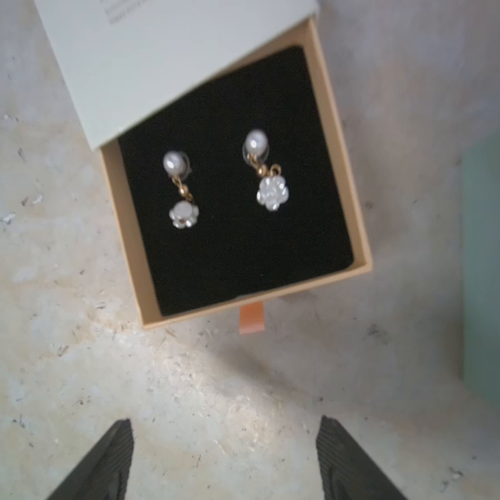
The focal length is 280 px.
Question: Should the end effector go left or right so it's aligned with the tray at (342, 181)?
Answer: Looks like right.

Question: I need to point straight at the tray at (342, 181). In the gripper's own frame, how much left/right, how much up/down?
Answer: Shift 0.042 m to the right and 0.067 m up.

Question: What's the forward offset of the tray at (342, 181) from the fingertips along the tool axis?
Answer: It's 0.044 m.

